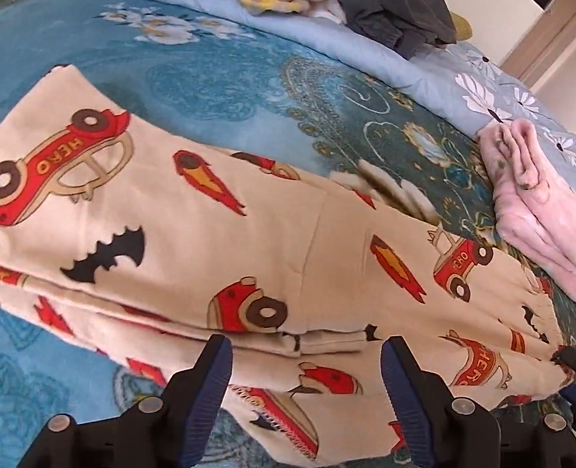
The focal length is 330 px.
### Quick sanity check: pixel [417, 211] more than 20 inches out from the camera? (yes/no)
No.

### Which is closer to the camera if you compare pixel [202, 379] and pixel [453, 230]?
Pixel [202, 379].

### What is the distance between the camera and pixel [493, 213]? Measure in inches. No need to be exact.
Approximately 13 inches.

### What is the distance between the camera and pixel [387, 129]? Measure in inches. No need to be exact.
Approximately 14 inches.

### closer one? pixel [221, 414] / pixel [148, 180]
Pixel [221, 414].

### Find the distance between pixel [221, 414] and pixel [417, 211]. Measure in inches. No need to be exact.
Approximately 9 inches.

